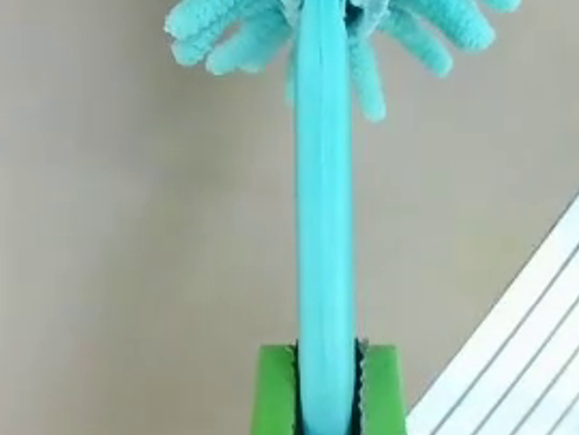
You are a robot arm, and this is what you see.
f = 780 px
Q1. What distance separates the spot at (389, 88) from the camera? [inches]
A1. 16.1 inches

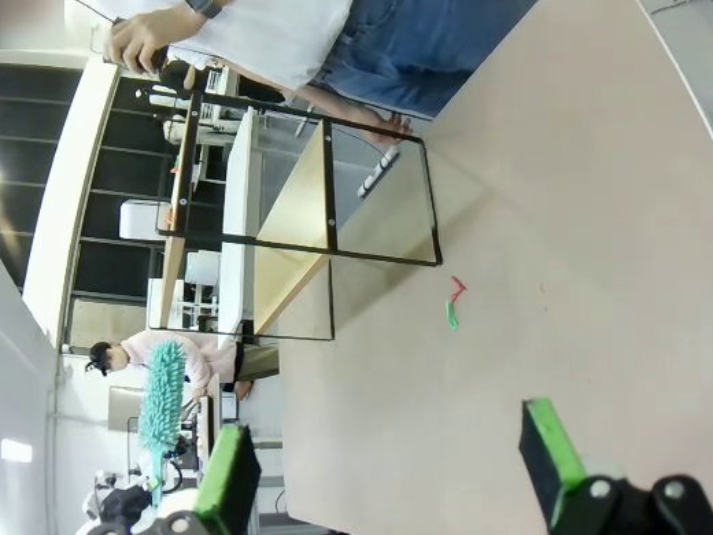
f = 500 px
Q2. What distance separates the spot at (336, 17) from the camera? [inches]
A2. 28.3 inches

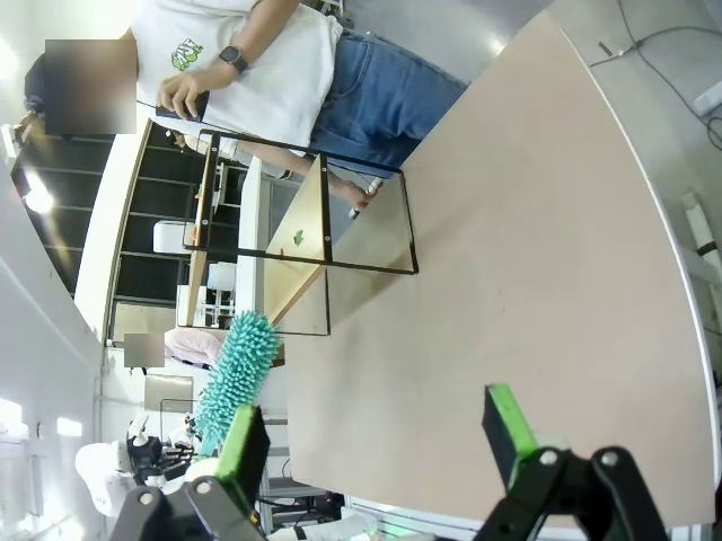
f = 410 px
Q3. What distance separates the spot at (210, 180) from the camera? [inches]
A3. 21.0 inches

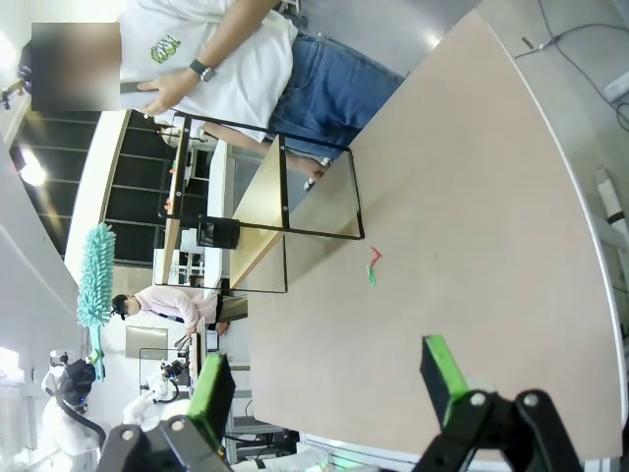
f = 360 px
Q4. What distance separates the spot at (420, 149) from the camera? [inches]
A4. 20.4 inches

